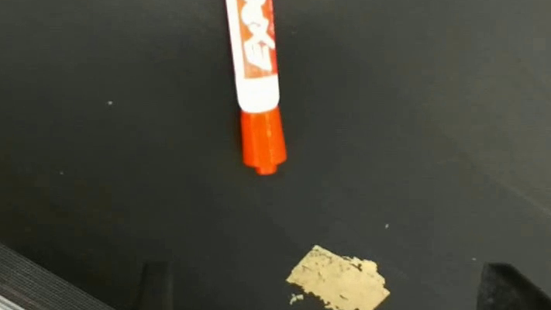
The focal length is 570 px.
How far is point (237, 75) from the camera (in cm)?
23.5
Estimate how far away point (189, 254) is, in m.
0.278
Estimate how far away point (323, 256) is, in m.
0.284
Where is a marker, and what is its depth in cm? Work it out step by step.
Position in the image: (256, 54)
Opposite edges: (232, 57), (276, 54)
Apparent span = √((276 − 232)² + (57 − 54)²) = 44 px
Actual span ≈ 1.7 cm
Distance from the camera = focal length × actual span ÷ apparent span = 570 × 1.7 ÷ 44 = 22.0 cm
